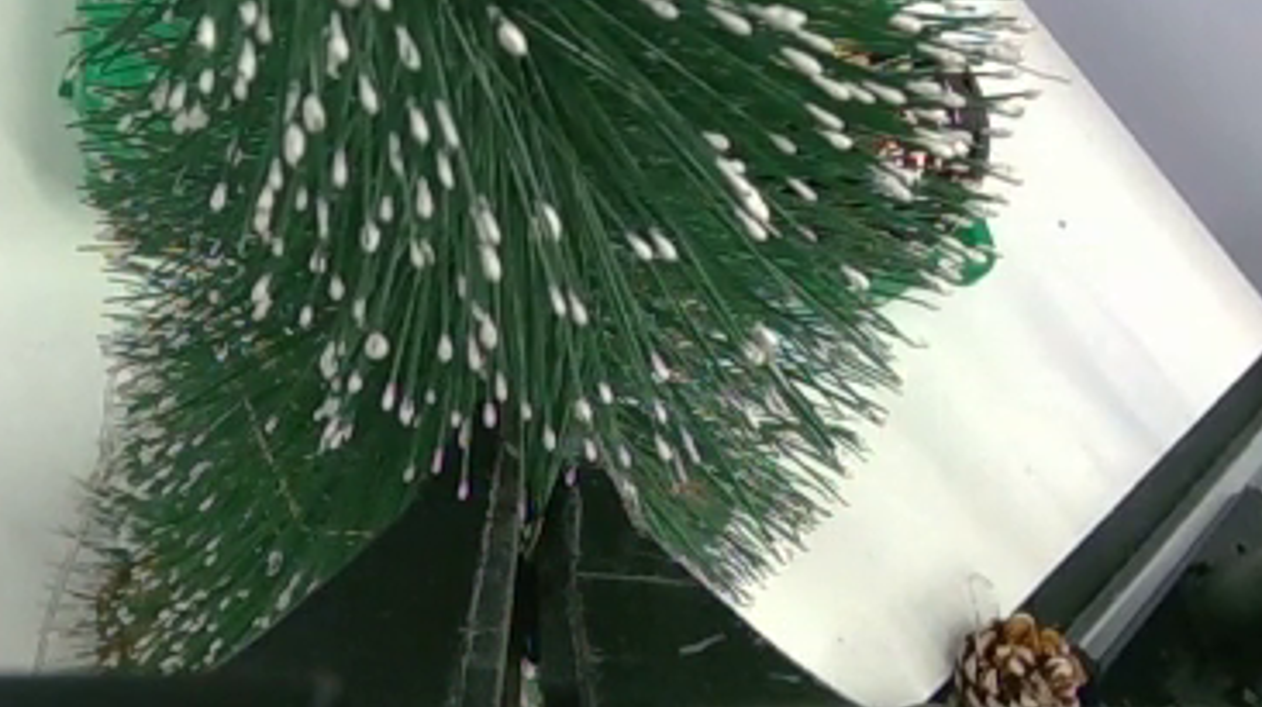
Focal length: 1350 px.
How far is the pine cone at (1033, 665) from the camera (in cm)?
49.0
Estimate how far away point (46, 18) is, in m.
0.467
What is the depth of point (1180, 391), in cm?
69.2
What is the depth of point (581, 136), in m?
0.131
